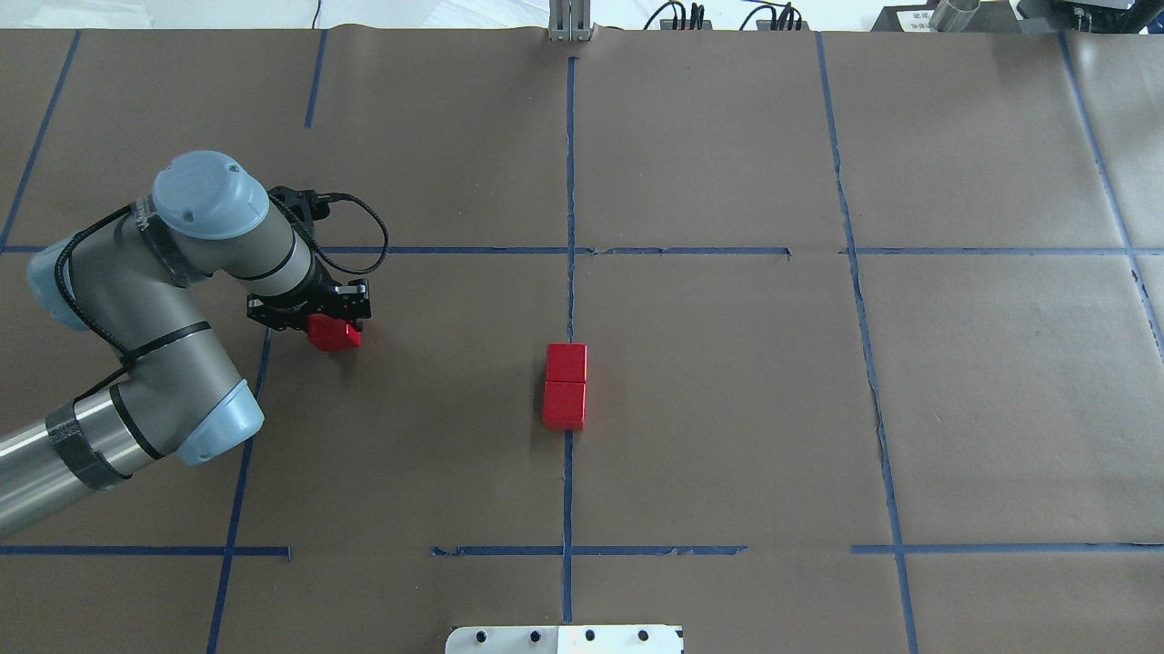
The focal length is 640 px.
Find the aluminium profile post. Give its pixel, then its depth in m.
(569, 20), 0.992 m
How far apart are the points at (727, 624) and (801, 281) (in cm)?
45.7
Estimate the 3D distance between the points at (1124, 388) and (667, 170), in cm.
67.1
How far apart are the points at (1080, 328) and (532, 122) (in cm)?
82.4
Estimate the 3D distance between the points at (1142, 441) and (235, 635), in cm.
112.9
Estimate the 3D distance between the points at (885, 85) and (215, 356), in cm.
99.9
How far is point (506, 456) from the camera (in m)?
0.795
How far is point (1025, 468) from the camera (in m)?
0.795
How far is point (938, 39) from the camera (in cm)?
103.4
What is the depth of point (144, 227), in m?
0.526
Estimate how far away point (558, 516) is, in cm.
76.8
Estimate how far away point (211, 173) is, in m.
0.522
